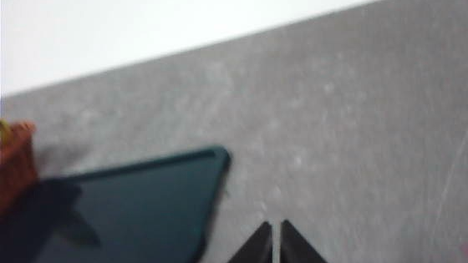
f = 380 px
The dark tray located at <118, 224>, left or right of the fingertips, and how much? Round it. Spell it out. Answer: fifteen centimetres to the left
